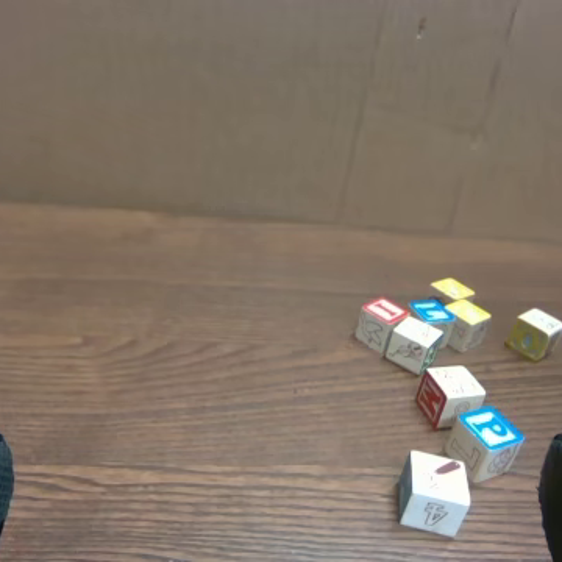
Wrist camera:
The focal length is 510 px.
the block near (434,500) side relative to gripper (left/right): Right.
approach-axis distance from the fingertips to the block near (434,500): 4.6 inches.
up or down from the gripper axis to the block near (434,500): Down.
